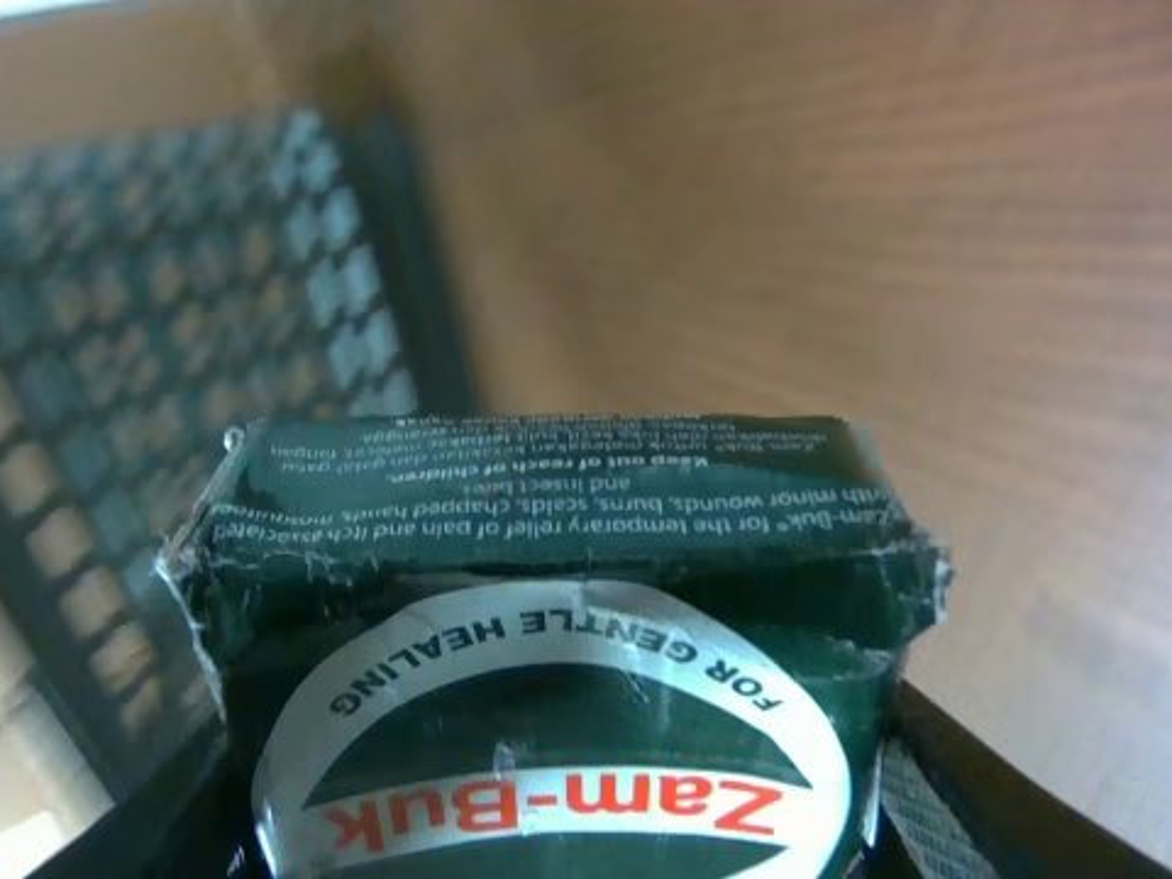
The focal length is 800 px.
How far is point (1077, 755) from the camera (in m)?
0.18
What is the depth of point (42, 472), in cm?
36.7
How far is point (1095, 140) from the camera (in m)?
0.13
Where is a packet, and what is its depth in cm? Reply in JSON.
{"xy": [557, 623], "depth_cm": 5.8}
